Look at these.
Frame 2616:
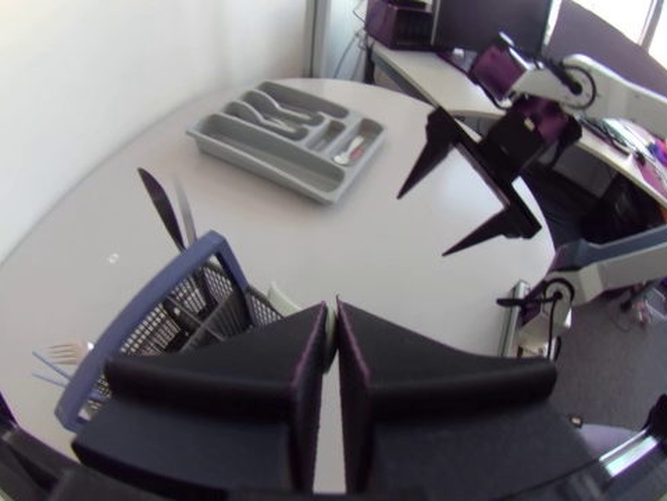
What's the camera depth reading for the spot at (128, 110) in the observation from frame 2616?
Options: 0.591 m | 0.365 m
0.591 m
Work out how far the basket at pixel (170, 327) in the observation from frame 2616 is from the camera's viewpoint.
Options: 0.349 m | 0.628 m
0.349 m
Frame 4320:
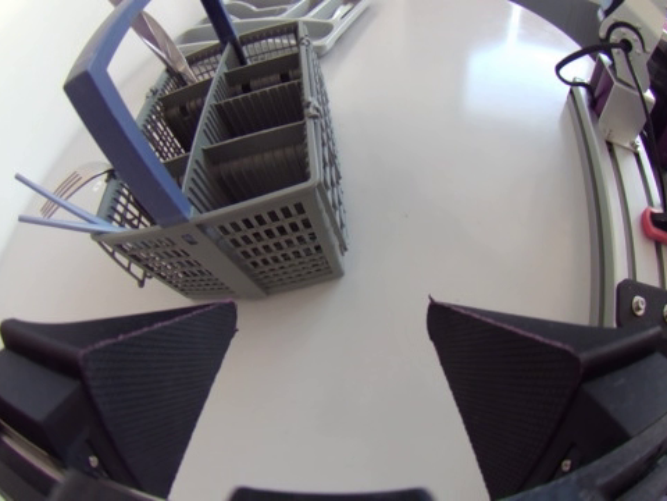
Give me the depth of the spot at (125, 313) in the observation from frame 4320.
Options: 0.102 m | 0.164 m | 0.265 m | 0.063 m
0.265 m
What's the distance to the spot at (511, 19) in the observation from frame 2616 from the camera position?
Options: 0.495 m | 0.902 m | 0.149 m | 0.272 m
0.902 m
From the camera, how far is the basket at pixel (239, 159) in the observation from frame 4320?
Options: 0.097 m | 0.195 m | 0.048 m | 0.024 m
0.195 m
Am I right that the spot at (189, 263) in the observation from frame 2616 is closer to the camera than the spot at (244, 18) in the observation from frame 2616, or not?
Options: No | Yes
Yes
